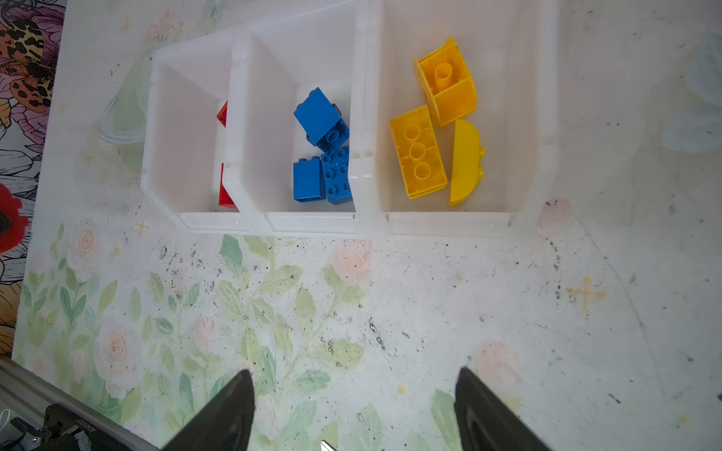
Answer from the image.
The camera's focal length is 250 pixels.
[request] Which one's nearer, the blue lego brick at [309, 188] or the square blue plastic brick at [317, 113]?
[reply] The square blue plastic brick
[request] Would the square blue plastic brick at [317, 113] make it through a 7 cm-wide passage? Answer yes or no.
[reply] Yes
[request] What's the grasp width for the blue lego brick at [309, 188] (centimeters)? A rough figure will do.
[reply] 3 cm
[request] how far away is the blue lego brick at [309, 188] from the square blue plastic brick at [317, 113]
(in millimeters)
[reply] 71 mm
